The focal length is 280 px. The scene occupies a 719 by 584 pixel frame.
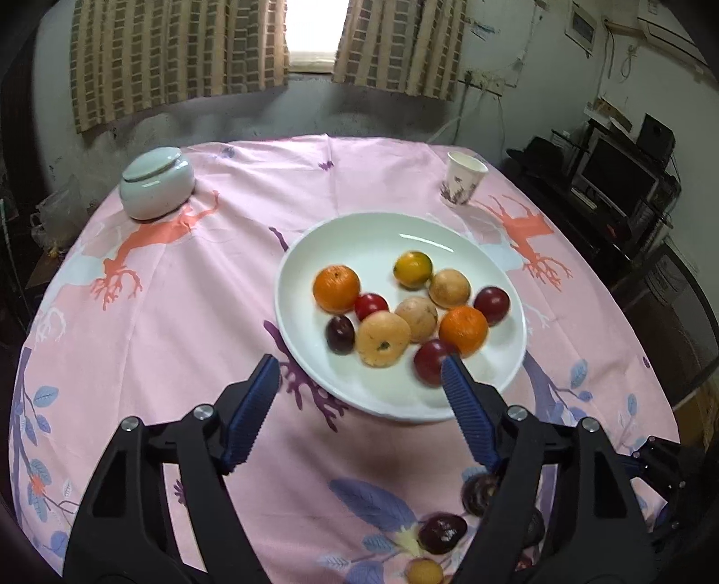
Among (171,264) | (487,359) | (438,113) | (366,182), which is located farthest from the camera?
(438,113)

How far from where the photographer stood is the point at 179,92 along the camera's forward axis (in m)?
0.60

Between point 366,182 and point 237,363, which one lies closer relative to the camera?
point 237,363

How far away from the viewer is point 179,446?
0.05m

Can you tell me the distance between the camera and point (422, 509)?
0.504 feet

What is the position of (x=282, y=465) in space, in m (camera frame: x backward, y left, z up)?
(-0.169, 0.057, -0.134)

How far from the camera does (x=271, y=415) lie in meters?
0.20

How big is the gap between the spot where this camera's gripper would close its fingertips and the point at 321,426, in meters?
0.10

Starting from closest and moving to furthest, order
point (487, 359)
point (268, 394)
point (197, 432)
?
point (197, 432) → point (268, 394) → point (487, 359)

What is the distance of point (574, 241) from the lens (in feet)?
2.69

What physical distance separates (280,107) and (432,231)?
0.88 metres

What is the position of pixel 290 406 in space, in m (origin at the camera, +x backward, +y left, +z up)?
(-0.202, 0.055, -0.097)

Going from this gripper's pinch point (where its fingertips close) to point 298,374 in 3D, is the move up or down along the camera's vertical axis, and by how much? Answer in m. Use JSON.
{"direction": "down", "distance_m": 0.038}

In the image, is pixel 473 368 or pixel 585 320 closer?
pixel 473 368

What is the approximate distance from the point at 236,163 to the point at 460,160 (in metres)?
0.41

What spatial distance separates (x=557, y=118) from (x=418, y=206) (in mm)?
1343

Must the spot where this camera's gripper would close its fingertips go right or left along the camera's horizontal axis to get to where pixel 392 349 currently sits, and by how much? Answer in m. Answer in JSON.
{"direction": "right", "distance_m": 0.027}

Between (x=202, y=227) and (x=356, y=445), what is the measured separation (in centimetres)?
32.7

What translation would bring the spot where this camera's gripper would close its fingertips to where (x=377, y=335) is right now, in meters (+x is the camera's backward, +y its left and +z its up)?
(-0.080, -0.014, -0.004)

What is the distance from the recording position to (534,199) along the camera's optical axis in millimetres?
1000

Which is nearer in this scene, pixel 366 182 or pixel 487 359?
pixel 487 359

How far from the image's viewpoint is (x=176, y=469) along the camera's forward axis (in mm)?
143

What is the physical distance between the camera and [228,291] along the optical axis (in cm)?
26.1

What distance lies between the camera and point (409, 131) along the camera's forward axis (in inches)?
40.58

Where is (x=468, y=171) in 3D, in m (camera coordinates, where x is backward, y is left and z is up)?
(-0.381, -0.169, 0.176)

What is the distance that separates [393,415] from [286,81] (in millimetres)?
1063

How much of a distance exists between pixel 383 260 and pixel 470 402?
24.7 centimetres
